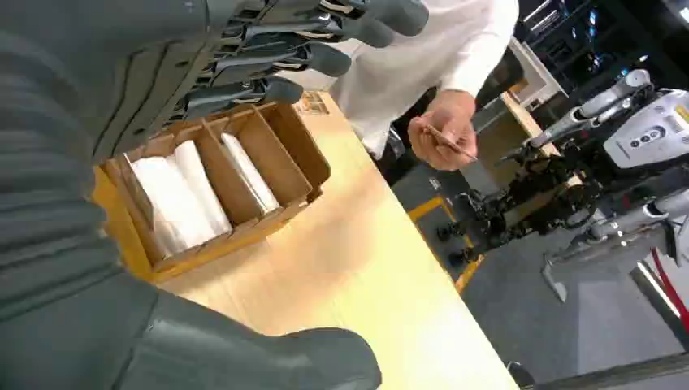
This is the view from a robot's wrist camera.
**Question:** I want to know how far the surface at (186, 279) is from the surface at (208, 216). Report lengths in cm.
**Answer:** roughly 7.3 centimeters

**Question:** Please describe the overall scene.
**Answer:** A dark robotic hand extends over a light wooden table, on which a brown compartmented box holds white items. A person in a white top stands at the table with a small, thin object in one hand. Robotic equipment is visible on the right, above a grey floor.

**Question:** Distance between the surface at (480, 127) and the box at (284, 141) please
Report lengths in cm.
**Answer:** roughly 221.9 centimeters

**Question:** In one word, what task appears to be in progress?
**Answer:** Sorting

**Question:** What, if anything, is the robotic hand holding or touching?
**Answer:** The robotic hand does not appear to be holding anything.

